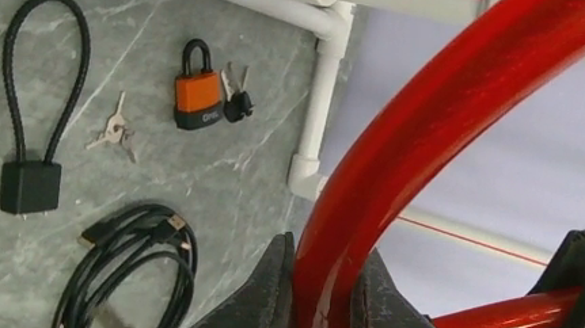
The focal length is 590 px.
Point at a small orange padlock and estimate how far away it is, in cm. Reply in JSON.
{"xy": [196, 86], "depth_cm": 48.6}
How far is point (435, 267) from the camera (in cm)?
78.8
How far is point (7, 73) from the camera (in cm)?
34.2
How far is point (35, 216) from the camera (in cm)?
39.6
